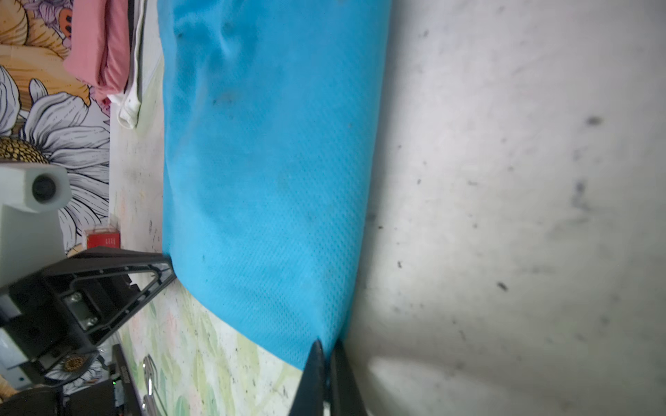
By my estimate, the spot at column 406, row 210 is 77 millimeters from the camera.
Measured from the camera, the spot at column 327, row 365 is 83 millimeters away.
The spot at column 443, row 98 appears at a camera distance of 69 millimeters.
The z-distance from the camera to the spot at column 313, row 297 is 88 millimeters.
The distance from the camera to the spot at column 363, row 326 is 90 millimeters.
In camera coordinates, the spot at column 233, row 198 has a depth of 108 millimeters.
